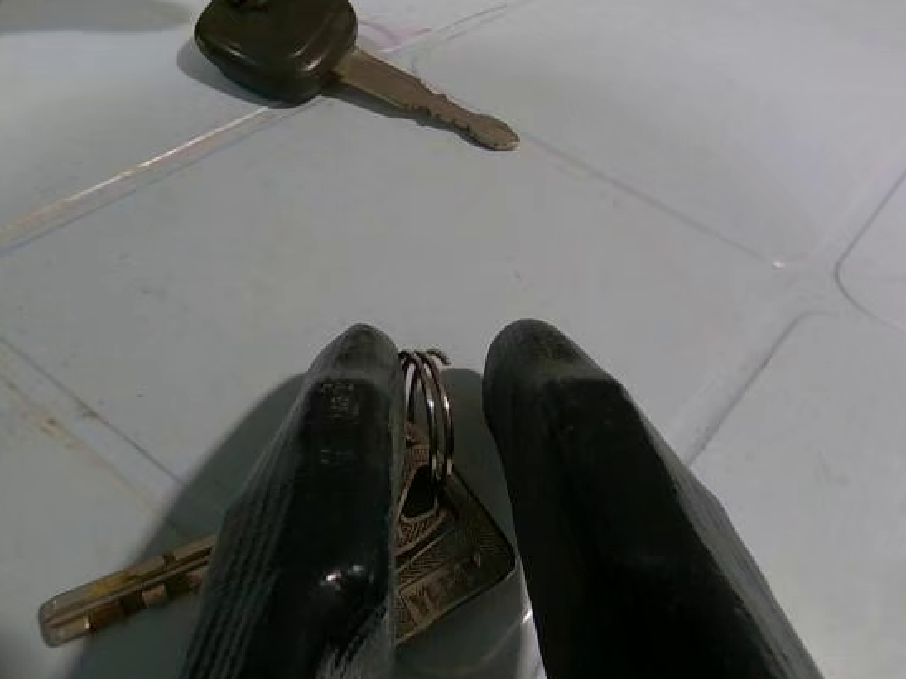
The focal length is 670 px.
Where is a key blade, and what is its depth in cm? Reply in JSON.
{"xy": [361, 70], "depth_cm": 16.4}
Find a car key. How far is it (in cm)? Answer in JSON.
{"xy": [277, 28], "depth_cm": 15.9}
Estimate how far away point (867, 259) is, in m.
0.144
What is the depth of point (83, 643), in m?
0.084
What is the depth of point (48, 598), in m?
0.087
